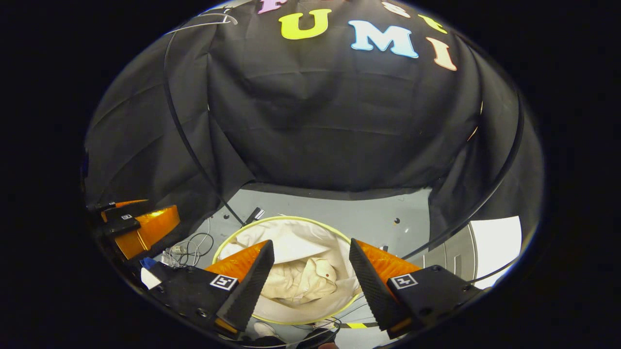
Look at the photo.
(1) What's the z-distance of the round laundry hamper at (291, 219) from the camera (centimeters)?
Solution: 41.2 centimeters
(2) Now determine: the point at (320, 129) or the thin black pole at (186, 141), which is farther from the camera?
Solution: The point at (320, 129)
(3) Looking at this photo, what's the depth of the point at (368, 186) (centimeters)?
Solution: 97.1 centimeters
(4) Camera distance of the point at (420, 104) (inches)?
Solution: 21.8 inches
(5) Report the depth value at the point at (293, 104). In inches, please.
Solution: 26.7 inches
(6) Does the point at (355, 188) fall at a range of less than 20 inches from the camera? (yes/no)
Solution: No
